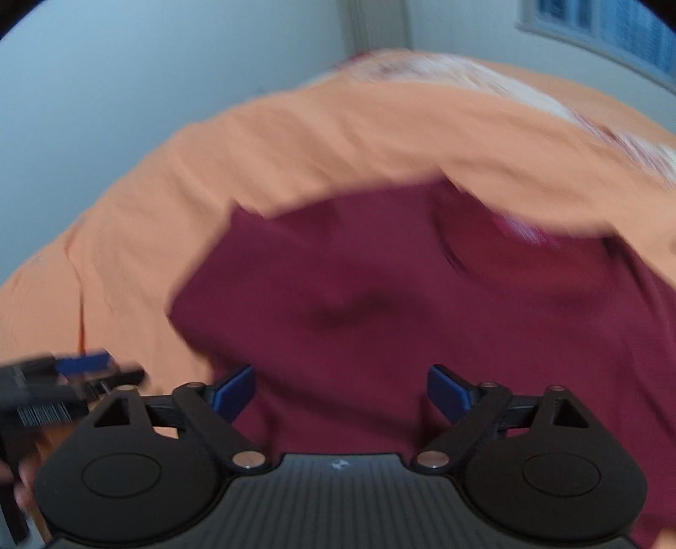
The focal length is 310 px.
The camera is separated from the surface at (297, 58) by 1593 mm.
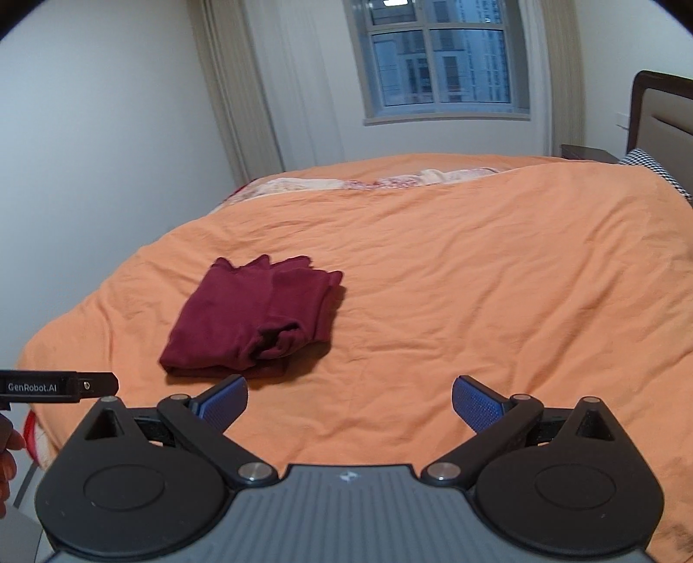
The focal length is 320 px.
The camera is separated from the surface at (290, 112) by 2378 mm.
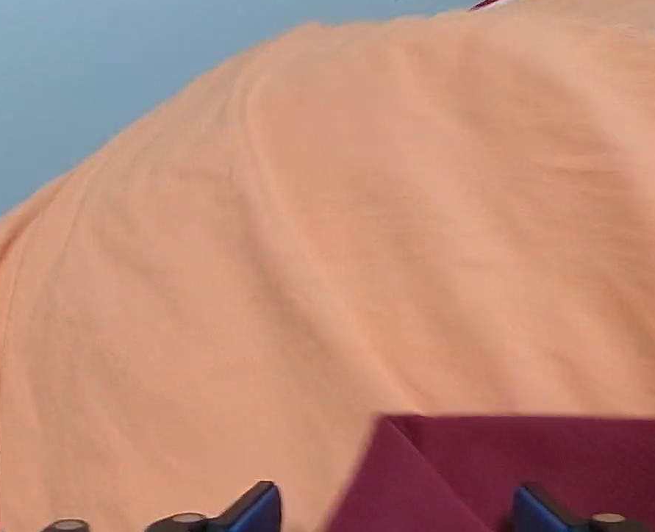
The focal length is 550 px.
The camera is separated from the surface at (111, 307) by 259 mm.
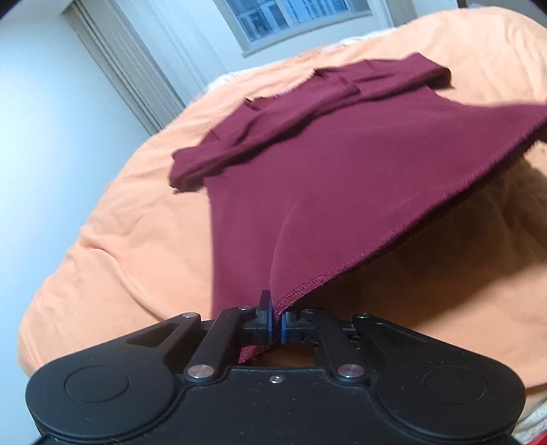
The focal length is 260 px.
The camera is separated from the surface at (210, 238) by 286 mm.
